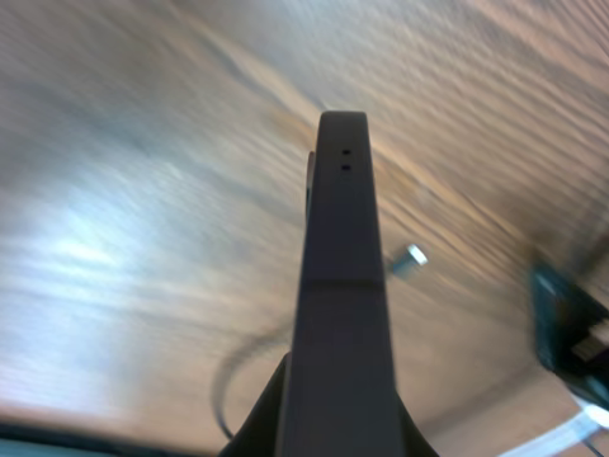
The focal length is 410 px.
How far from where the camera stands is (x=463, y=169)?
292 mm

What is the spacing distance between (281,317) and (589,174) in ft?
0.881

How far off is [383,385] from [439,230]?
27.5cm

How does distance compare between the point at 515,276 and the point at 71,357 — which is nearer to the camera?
the point at 71,357

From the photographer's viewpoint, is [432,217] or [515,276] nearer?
[432,217]

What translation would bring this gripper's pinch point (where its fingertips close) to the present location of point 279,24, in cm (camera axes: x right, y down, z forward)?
(-1.4, -14.4, 12.7)

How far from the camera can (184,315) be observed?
325 millimetres

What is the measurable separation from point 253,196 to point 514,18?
0.192 m

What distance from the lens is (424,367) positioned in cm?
41.4

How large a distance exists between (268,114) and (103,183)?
110mm

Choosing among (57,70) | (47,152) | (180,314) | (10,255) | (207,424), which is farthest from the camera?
(207,424)

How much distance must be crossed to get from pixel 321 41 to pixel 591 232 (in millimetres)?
288

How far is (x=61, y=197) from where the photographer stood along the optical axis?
0.256 metres

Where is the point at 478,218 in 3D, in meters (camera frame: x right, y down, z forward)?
(0.136, -0.007, 0.318)

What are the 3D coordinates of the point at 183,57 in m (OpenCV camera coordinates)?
(-0.065, -0.092, 0.224)

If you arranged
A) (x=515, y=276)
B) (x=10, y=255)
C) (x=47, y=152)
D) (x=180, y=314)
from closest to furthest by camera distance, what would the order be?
(x=47, y=152) < (x=10, y=255) < (x=180, y=314) < (x=515, y=276)

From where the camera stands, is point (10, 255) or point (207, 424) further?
point (207, 424)

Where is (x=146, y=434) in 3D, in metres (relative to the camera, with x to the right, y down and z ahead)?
(-0.153, 0.200, 0.401)

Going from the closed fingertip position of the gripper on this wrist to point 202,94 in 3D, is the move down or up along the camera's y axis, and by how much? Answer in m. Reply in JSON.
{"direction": "up", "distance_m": 0.110}

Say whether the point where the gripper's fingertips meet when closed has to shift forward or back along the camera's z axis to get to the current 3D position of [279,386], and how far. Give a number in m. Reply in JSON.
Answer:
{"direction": "back", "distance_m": 0.020}

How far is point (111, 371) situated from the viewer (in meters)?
0.345

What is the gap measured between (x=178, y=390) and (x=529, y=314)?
0.340 meters

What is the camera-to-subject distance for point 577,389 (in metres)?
0.295

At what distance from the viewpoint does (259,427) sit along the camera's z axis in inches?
2.47

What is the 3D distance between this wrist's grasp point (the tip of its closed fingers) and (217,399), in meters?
0.330

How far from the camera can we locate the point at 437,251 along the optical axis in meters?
0.331

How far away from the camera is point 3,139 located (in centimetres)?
23.2
